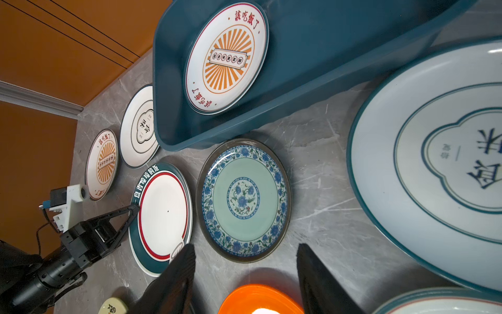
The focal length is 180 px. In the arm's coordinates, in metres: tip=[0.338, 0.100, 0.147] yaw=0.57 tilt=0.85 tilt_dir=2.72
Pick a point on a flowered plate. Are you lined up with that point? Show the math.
Flowered plate: at (243, 199)
Going straight down, the gripper lands at: (303, 220)
Gap right in the picture ≈ -0.081 m
Gap up in the picture ≈ 0.021 m
Picture right, in the arm's axes = (cos(yaw), sin(yaw)) = (cos(0.57), sin(0.57)) = (0.842, 0.540)
Picture up, in the arm's axes = (-sin(yaw), cos(yaw)) = (-0.540, 0.842)
Move = gap right × picture right + gap up × picture up = -0.081 × (0.842, 0.540) + 0.021 × (-0.540, 0.842) = (-0.080, -0.026) m
Goal = tip + move = (0.338, 0.100) + (-0.080, -0.026) = (0.258, 0.074) m
Length of the move = √((-0.080)² + (-0.026)²) = 0.084 m
Lined up (within 0.02 m)? 0.084 ≥ 0.02, so no
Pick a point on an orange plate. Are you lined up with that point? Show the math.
Orange plate: at (258, 299)
Going straight down, the gripper lands at: (303, 220)
Gap right in the picture ≈ -0.055 m
Gap up in the picture ≈ -0.084 m
Picture right, in the arm's axes = (cos(yaw), sin(yaw)) = (cos(0.57), sin(0.57)) = (0.842, 0.540)
Picture up, in the arm's axes = (-sin(yaw), cos(yaw)) = (-0.540, 0.842)
Move = gap right × picture right + gap up × picture up = -0.055 × (0.842, 0.540) + (-0.084) × (-0.540, 0.842) = (-0.001, -0.100) m
Goal = tip + move = (0.338, 0.100) + (-0.001, -0.100) = (0.337, 0.000) m
Length of the move = √((-0.001)² + (-0.100)²) = 0.100 m
Lined up (within 0.02 m)? 0.100 ≥ 0.02, so no
